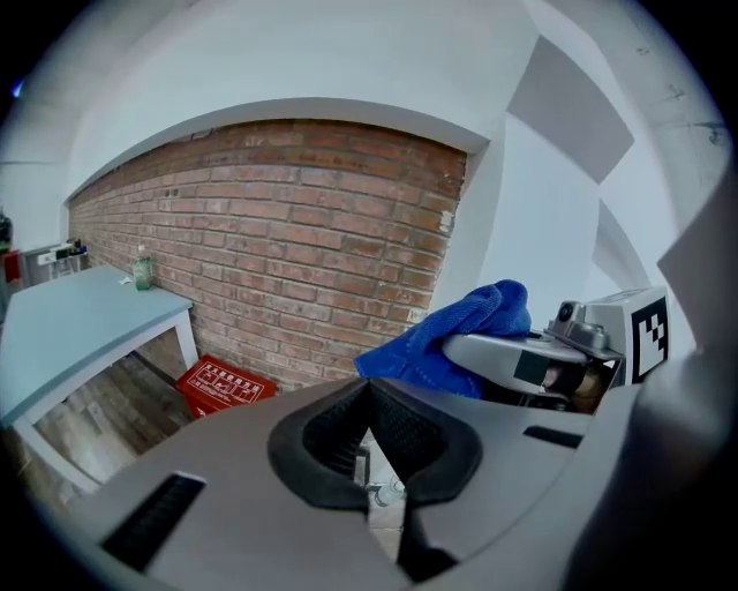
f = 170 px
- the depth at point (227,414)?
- 5.0 centimetres.
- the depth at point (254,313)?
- 56.3 centimetres.
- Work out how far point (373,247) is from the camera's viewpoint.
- 50.0 centimetres.
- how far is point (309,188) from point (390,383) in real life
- 54.3 centimetres.
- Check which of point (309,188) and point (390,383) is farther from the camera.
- Point (309,188).
